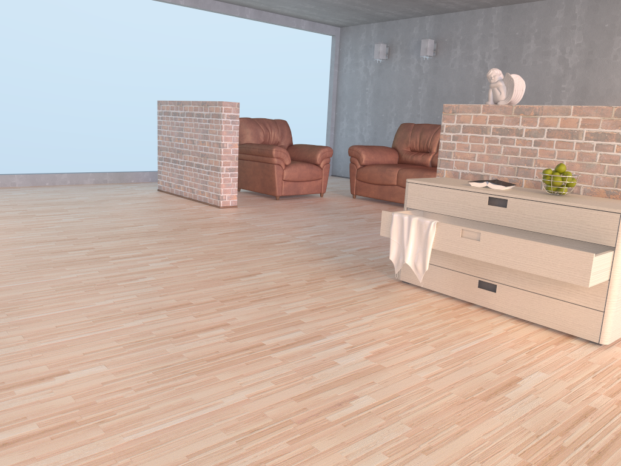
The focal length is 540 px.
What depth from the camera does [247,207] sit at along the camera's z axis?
5581mm

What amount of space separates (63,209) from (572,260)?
14.3ft

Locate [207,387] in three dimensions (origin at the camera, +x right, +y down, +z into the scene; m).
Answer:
(-0.35, 0.53, 1.83)

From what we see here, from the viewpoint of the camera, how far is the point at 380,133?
336 inches

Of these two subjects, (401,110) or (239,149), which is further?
(401,110)

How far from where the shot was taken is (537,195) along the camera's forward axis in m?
2.60

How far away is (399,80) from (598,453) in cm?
723

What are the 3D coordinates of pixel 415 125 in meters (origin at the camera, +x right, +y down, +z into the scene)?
(1.35, -1.37, 6.88)

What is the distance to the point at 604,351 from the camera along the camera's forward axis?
7.63 feet

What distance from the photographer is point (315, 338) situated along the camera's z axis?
7.52 feet

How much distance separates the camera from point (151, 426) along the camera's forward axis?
5.21 ft

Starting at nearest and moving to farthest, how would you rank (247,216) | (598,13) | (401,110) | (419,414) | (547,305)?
(419,414) → (547,305) → (247,216) → (598,13) → (401,110)

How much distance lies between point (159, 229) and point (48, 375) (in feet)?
8.26

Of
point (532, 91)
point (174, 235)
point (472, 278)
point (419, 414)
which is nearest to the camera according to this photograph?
point (419, 414)

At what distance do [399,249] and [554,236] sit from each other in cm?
76

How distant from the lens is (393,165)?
6340 millimetres

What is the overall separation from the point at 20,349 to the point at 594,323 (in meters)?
2.37

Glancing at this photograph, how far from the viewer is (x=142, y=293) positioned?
108 inches

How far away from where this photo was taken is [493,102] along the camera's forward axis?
10.5 feet

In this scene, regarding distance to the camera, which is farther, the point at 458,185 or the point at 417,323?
the point at 458,185

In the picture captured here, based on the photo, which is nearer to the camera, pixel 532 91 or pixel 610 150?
pixel 610 150

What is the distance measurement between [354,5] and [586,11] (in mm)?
2825

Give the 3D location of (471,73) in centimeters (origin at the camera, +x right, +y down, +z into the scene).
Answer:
(216, -215, 723)
